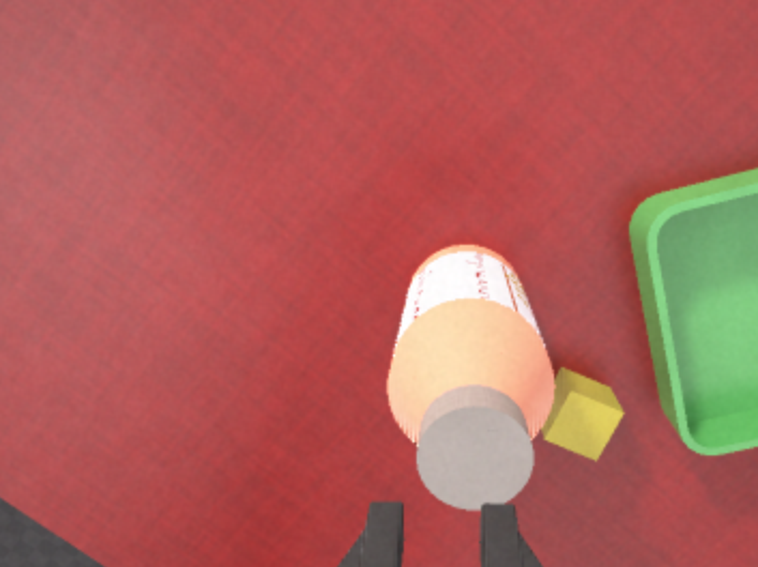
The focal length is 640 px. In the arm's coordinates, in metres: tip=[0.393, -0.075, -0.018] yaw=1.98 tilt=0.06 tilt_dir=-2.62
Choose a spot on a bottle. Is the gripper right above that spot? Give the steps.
Bottle: at (471, 376)
Spot straight below the gripper: (443, 457)
Error right in the image: about 0.007 m
Error up in the image: about 0.014 m
Image right, in the arm's axes = (cos(yaw), sin(yaw)) = (cos(1.98), sin(1.98)) = (-0.398, 0.917)
Image up, in the arm's axes = (-sin(yaw), cos(yaw)) = (-0.917, -0.398)
Move = error right * image right + error up * image up = 0.007 * (-0.398, 0.917) + 0.014 * (-0.917, -0.398) = (-0.016, 0.001) m
New position = tip + move = (0.393, -0.075) + (-0.016, 0.001) = (0.377, -0.074) m
Length of the move = sqrt((-0.016)^2 + 0.001^2) = 0.016 m
Lined up (within 0.02 m)? 0.016 < 0.02, so yes
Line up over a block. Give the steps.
Block: at (580, 415)
Spot straight below the gripper: (443, 457)
Error right in the image: about 0.059 m
Error up in the image: about -0.044 m (measured parallel to the ground, though from here the point appears above the landing spot)
Image right, in the arm's axes = (cos(yaw), sin(yaw)) = (cos(1.98), sin(1.98)) = (-0.398, 0.917)
Image up, in the arm's axes = (-sin(yaw), cos(yaw)) = (-0.917, -0.398)
Move = error right * image right + error up * image up = 0.059 * (-0.398, 0.917) + (-0.044) * (-0.917, -0.398) = (0.017, 0.072) m
New position = tip + move = (0.393, -0.075) + (0.017, 0.072) = (0.410, -0.003) m
Length of the move = sqrt(0.017^2 + 0.072^2) = 0.074 m
Lined up before moving (within 0.02 m)? 0.074 >= 0.02, so no
